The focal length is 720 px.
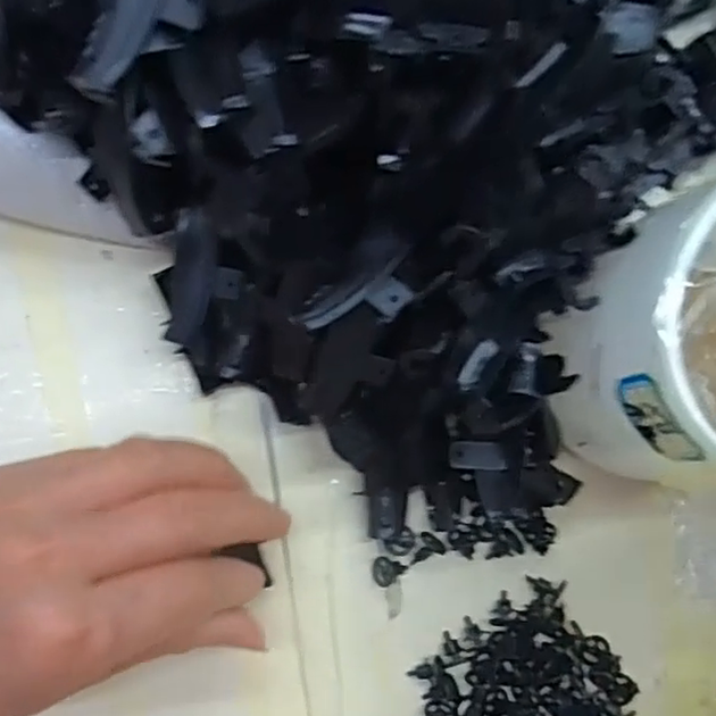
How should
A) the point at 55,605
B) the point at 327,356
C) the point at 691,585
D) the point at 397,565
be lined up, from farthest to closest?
the point at 691,585, the point at 397,565, the point at 327,356, the point at 55,605

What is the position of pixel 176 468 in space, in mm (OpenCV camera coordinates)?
(-49, 30, 190)

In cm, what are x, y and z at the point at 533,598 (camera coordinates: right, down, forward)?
(6.0, 8.5, 25.7)

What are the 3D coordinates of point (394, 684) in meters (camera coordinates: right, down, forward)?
(0.014, 0.116, 0.245)

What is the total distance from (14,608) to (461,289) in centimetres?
14.4

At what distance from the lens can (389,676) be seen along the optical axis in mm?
245

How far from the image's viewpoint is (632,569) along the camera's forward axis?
26.8 centimetres

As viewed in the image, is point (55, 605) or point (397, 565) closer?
point (55, 605)

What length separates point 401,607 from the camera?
250 mm

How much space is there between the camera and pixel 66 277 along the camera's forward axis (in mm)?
236

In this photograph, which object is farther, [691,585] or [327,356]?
[691,585]

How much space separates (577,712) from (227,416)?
16.1 centimetres

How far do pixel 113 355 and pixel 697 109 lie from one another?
8.05 inches

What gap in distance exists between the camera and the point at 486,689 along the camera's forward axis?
249 mm

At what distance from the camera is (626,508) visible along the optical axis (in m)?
0.27

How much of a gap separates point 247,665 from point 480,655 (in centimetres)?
8.2

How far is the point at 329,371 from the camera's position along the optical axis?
218 mm

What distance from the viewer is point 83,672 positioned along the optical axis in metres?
0.16

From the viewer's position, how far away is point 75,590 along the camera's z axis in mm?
158

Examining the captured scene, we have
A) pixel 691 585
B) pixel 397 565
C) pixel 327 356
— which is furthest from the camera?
pixel 691 585

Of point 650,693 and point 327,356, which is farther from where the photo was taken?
point 650,693

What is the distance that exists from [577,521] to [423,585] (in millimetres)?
57

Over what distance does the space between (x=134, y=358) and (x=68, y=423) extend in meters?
0.03
